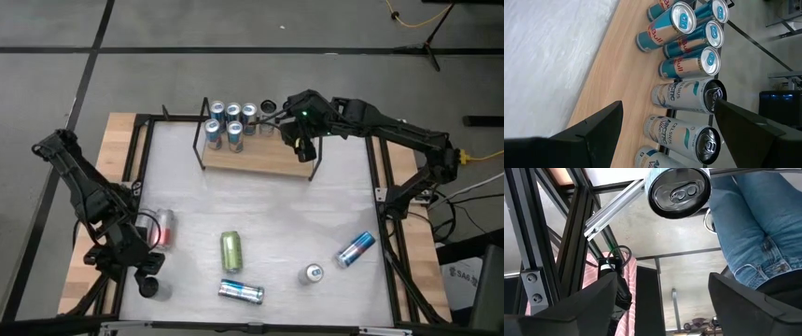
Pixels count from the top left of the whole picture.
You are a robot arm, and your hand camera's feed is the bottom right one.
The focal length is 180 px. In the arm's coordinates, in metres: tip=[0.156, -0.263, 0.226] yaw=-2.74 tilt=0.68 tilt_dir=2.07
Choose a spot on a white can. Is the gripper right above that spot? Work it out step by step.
White can: at (679, 181)
Going straight down, the gripper lands at: (649, 189)
Gap right in the picture ≈ 0.025 m
Gap up in the picture ≈ 0.006 m
Picture right, in the arm's axes = (cos(yaw), sin(yaw)) = (cos(-2.74), sin(-2.74)) = (-0.920, -0.391)
Picture up, in the arm's axes = (-sin(yaw), cos(yaw)) = (0.391, -0.920)
Move = gap right × picture right + gap up × picture up = 0.025 × (-0.920, -0.391) + 0.006 × (0.391, -0.920) = (-0.021, -0.015) m
New position = tip + move = (0.156, -0.263) + (-0.021, -0.015) = (0.135, -0.278) m
Length of the move = √((-0.021)² + (-0.015)²) = 0.026 m
Lined up (within 0.02 m)? 0.026 ≥ 0.02, so no
